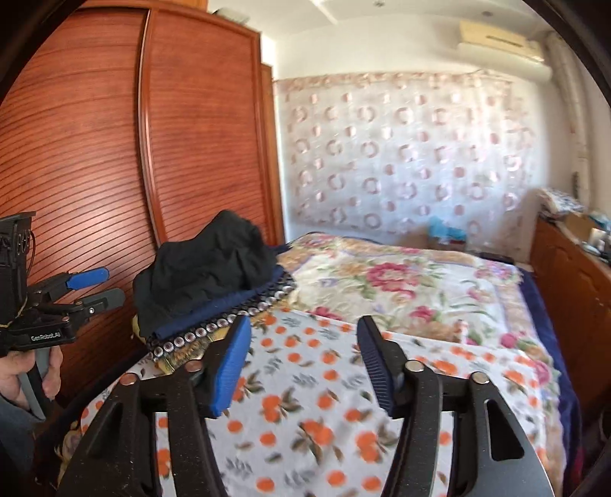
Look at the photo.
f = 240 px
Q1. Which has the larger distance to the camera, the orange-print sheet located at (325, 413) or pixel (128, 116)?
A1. pixel (128, 116)

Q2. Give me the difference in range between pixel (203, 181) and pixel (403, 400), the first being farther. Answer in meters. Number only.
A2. 0.839

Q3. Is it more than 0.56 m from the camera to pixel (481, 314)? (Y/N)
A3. Y

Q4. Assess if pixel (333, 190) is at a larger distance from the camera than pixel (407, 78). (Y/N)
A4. Y

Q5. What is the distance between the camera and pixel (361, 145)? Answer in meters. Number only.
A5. 1.792

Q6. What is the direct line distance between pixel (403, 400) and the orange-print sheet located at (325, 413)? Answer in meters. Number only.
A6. 0.279

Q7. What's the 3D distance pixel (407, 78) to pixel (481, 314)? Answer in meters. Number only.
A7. 1.765

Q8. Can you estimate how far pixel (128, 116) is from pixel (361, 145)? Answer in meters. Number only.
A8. 1.728

